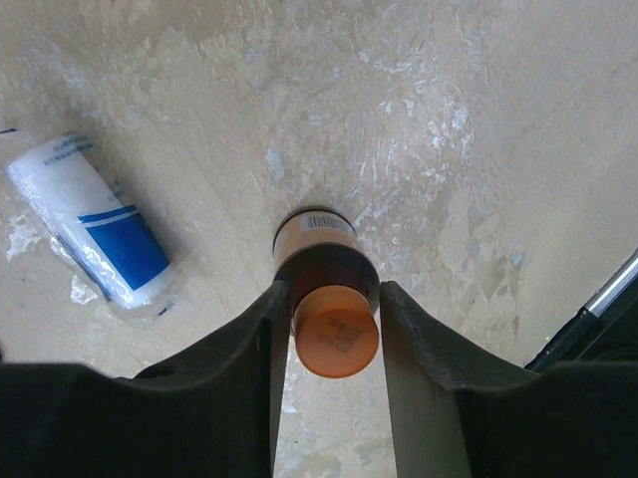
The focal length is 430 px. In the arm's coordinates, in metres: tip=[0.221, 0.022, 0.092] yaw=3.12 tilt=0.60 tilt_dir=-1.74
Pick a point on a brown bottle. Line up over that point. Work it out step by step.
Brown bottle: at (324, 266)
Going straight down, the gripper lands at: (335, 290)
Offset right in the picture ≈ -0.003 m
Offset up in the picture ≈ 0.005 m
Picture right, in the arm's axes = (cos(yaw), sin(yaw)) = (cos(3.12), sin(3.12)) = (-1.000, 0.022)
Picture up, in the arm's axes = (-sin(yaw), cos(yaw)) = (-0.022, -1.000)
Move = offset right × picture right + offset up × picture up = -0.003 × (-1.000, 0.022) + 0.005 × (-0.022, -1.000) = (0.003, -0.005) m
New position = tip + move = (0.221, 0.022) + (0.003, -0.005) = (0.224, 0.017) m
Length of the move = √(0.003² + (-0.005)²) = 0.006 m
Lined up to begin with (within 0.02 m)? 0.006 < 0.02, so yes
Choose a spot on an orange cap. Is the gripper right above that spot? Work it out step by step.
Orange cap: at (336, 333)
Going straight down, the gripper lands at: (335, 290)
Offset right in the picture ≈ -0.001 m
Offset up in the picture ≈ -0.009 m
Picture right, in the arm's axes = (cos(yaw), sin(yaw)) = (cos(3.12), sin(3.12)) = (-1.000, 0.022)
Picture up, in the arm's axes = (-sin(yaw), cos(yaw)) = (-0.022, -1.000)
Move = offset right × picture right + offset up × picture up = -0.001 × (-1.000, 0.022) + (-0.009) × (-0.022, -1.000) = (0.001, 0.009) m
New position = tip + move = (0.221, 0.022) + (0.001, 0.009) = (0.222, 0.031) m
Length of the move = √(0.001² + 0.009²) = 0.009 m
Lined up (within 0.02 m)? 0.009 < 0.02, so yes
